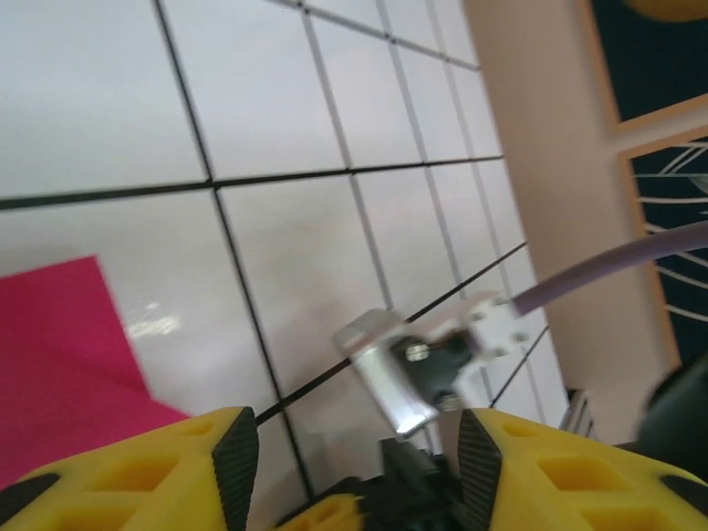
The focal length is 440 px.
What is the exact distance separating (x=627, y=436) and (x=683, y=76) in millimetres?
425

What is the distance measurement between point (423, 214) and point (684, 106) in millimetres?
339

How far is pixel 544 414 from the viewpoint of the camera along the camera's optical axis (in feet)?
1.466

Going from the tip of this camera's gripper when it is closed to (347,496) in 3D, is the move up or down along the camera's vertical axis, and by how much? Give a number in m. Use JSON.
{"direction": "down", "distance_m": 0.055}

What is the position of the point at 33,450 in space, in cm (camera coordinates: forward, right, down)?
(12.2, -9.0, 5.2)

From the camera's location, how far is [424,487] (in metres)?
0.158

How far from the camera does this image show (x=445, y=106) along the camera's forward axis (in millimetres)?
393

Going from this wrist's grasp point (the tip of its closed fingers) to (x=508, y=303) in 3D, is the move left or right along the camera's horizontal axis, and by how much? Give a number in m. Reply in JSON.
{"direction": "right", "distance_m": 0.051}

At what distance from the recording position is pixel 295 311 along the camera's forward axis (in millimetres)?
209

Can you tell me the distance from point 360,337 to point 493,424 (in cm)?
7.5

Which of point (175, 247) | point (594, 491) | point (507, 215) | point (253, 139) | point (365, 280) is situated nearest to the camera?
point (594, 491)

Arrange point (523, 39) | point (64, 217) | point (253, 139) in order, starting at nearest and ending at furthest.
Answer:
point (64, 217) → point (253, 139) → point (523, 39)

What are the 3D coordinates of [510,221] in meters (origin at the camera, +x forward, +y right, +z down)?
(0.472, 0.171, -0.050)

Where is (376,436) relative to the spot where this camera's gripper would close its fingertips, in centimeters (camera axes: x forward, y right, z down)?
(14.4, 1.2, 5.7)

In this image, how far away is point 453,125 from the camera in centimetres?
39.9

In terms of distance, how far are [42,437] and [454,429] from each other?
0.407 ft

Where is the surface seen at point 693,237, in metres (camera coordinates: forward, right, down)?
(0.115, 0.091, -0.008)

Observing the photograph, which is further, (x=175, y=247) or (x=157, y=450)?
(x=175, y=247)

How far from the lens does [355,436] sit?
0.225m

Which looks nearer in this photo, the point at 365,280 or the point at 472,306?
the point at 472,306

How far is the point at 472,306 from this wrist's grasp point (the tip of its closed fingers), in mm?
66

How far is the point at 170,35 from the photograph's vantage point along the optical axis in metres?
0.183

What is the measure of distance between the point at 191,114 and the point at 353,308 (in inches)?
4.93

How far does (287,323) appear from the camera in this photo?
20.3 centimetres

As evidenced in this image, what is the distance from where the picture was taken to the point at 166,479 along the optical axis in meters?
0.066

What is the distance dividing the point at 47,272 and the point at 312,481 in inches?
5.44

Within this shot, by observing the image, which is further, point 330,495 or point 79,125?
point 330,495
